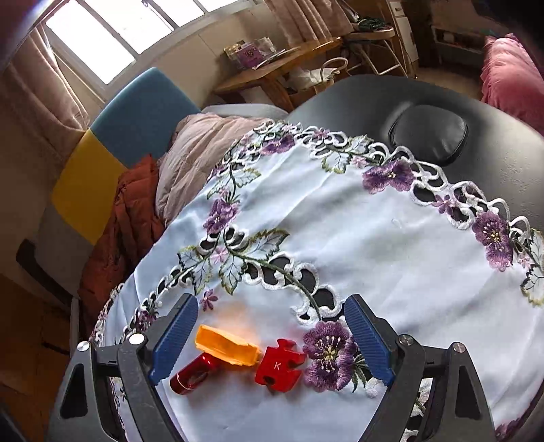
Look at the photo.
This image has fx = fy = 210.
In this image, the depth of the spot at x=276, y=222 is roughly 9 in.
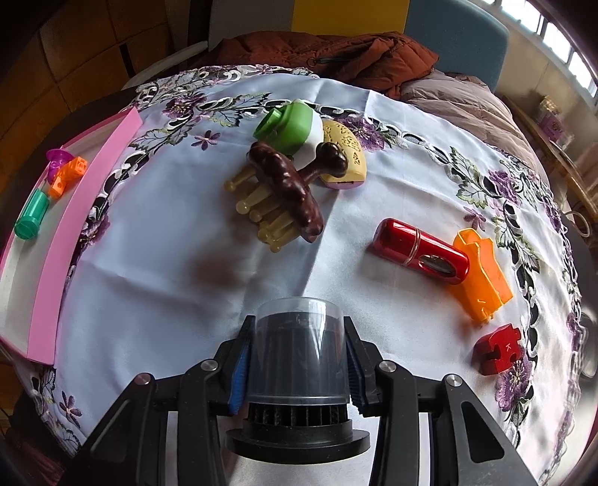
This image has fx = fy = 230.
In this image, the depth of the spot at x=140, y=206 is roughly 6 in.
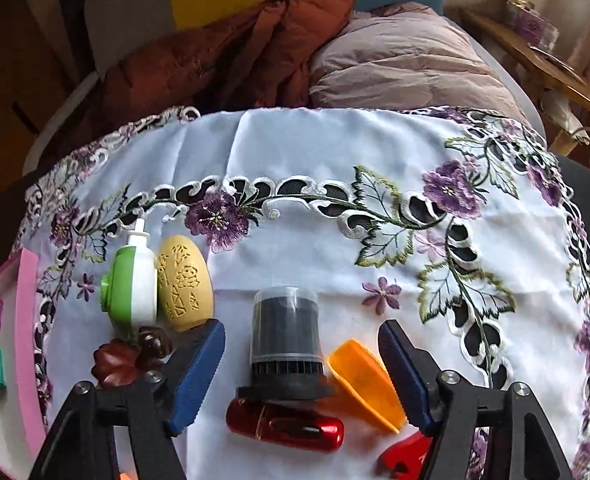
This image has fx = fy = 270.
In this image, the depth of the spot at x=296, y=61 is roughly 15 in.
